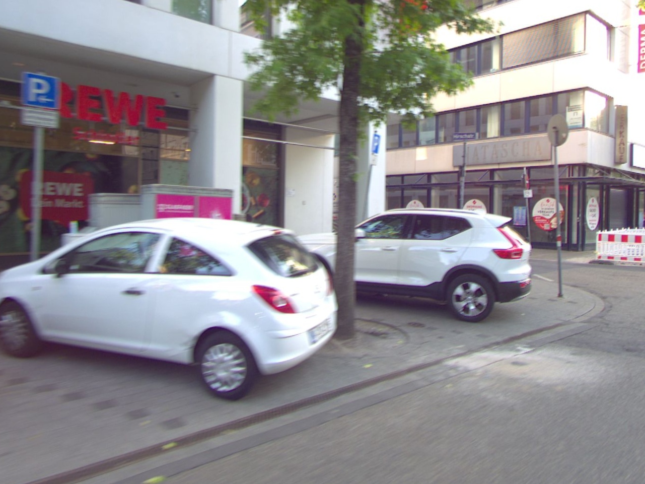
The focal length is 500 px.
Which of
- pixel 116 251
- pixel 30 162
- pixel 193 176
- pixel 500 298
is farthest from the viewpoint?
pixel 30 162

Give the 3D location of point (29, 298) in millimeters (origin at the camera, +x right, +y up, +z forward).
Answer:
(-2968, -548, 5086)

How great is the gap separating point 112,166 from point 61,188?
1173mm

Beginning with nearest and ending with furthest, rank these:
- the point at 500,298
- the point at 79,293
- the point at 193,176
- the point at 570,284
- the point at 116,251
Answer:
the point at 79,293
the point at 116,251
the point at 500,298
the point at 193,176
the point at 570,284

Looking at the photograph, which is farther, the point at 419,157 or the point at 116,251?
the point at 419,157

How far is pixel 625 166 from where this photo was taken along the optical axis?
23289mm

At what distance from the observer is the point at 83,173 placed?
1092cm

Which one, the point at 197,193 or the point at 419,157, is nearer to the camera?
the point at 197,193

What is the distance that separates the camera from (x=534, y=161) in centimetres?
2209

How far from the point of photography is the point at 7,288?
5.22 m

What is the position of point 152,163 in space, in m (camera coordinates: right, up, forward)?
(-4.09, 1.82, 11.94)

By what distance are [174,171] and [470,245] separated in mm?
7703

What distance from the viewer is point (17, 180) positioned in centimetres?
1010

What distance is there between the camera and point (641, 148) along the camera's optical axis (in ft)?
78.5

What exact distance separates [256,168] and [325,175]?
7.80 ft

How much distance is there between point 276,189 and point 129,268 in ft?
31.0

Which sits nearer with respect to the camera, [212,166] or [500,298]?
[500,298]

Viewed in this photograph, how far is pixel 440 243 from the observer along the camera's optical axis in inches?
309

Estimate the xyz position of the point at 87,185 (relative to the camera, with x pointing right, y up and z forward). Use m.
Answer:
(-5.21, 1.20, 11.00)

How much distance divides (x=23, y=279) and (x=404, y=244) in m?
5.26

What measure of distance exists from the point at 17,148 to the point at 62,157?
822 mm

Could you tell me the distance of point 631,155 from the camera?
23069 mm

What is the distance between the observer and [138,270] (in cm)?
470
